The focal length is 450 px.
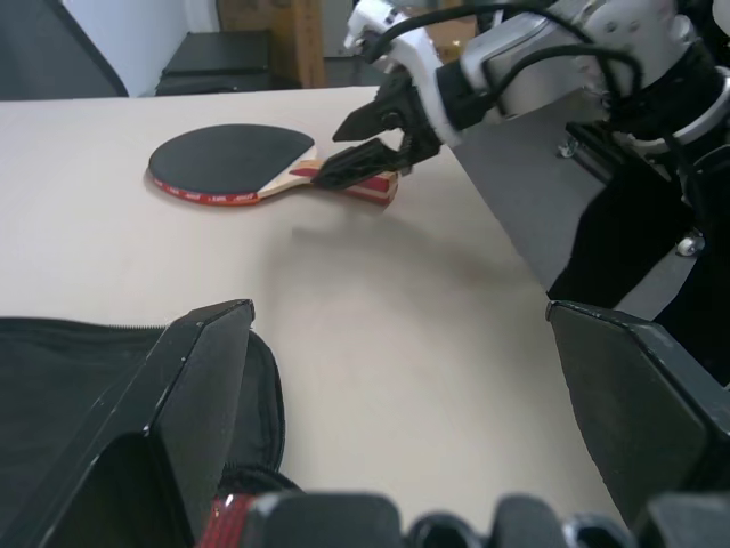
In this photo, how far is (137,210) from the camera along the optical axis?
0.38m

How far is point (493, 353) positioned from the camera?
270 mm

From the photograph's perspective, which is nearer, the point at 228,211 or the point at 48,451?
the point at 48,451

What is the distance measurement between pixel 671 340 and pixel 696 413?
0.01 metres

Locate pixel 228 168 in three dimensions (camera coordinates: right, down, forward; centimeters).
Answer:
(-12.9, -10.5, 42.7)

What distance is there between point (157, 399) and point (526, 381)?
0.23 meters

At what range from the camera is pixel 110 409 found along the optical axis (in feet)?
0.20

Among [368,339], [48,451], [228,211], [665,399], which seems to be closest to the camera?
[665,399]

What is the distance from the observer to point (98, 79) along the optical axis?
0.89m

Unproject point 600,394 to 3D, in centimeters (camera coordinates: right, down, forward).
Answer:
(4.3, 2.1, 8.2)

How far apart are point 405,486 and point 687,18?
0.30 metres

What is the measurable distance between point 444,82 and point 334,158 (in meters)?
0.11

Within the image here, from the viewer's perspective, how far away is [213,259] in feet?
1.09

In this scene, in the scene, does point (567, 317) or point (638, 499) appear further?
point (567, 317)

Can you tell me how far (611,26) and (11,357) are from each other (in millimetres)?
383

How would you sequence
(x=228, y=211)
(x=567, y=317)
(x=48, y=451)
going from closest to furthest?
(x=567, y=317)
(x=48, y=451)
(x=228, y=211)

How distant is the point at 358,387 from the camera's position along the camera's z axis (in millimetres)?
247

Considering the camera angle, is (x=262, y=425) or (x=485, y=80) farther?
(x=485, y=80)

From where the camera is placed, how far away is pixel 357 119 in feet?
1.17

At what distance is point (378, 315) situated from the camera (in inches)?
11.49

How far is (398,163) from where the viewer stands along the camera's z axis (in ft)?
1.11

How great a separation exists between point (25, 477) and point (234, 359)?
18.3 centimetres

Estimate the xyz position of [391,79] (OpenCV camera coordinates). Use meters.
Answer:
(0.020, -0.142, 0.318)
